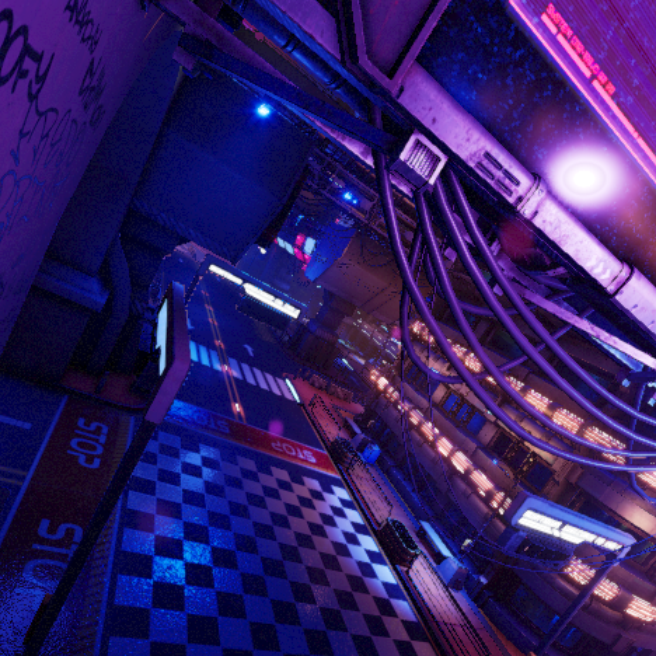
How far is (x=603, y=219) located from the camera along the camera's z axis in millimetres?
3839

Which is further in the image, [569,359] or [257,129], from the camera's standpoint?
[257,129]

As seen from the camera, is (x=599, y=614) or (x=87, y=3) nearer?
(x=87, y=3)

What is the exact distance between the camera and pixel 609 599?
1580 cm

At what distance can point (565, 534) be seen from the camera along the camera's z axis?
11.2 m

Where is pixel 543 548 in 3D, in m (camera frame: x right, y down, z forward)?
(5.46, 5.62, 10.62)

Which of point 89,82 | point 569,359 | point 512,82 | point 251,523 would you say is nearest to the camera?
point 512,82

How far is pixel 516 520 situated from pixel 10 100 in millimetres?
11522

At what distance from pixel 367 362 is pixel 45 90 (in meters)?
61.1

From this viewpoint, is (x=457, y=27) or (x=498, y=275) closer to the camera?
(x=457, y=27)

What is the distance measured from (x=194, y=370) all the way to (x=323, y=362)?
19.7 metres

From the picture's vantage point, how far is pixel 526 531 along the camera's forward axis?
1055cm

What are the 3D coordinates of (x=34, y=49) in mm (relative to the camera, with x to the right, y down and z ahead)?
(-1587, -1487, 2678)

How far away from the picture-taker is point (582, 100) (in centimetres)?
336

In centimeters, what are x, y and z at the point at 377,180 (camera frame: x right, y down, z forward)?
(49, -139, 448)

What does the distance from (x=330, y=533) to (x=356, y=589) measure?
3.00 metres

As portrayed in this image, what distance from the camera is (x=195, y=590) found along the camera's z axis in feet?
39.8

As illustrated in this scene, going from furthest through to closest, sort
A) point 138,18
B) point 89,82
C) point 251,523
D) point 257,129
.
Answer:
point 257,129 > point 251,523 > point 138,18 > point 89,82

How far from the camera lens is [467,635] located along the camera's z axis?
14695mm

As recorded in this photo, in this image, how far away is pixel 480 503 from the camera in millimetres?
21086

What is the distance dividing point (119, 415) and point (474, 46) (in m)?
19.2

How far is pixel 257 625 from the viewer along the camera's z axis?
12.0 m

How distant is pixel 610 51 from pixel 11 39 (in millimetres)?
3620
